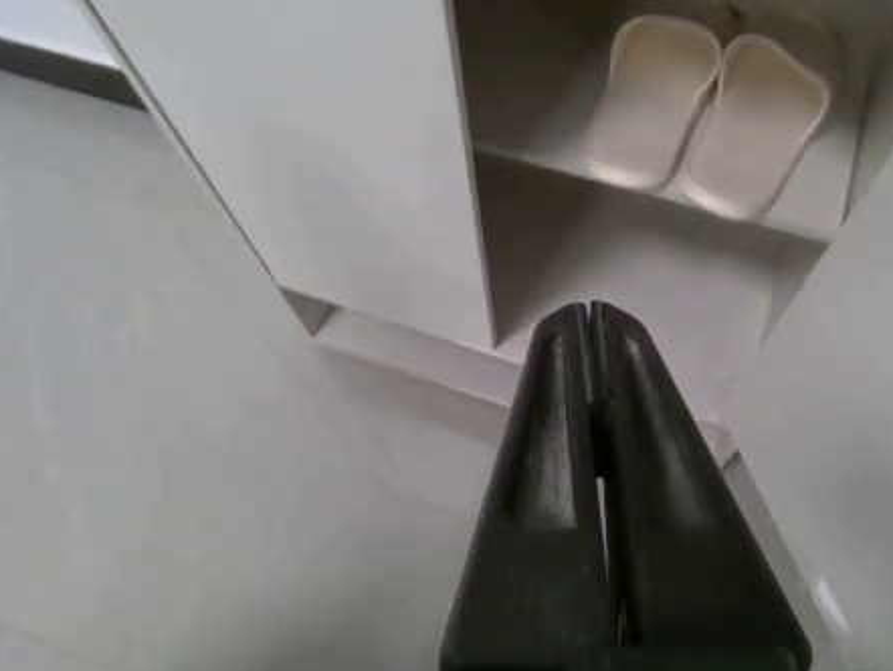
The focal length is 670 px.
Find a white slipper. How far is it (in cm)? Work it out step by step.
Location: (780, 67)
Endpoints: (716, 98), (817, 135)
Size in the image = sqrt((817 - 716)^2 + (135 - 98)^2) = 108 px
Physical size: about 9.0 cm
Distance = focal length * physical size / size in the image = 670 * 9.0 / 108 = 55.8 cm
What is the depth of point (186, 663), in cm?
79.0
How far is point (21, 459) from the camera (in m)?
0.892
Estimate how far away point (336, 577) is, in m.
0.820
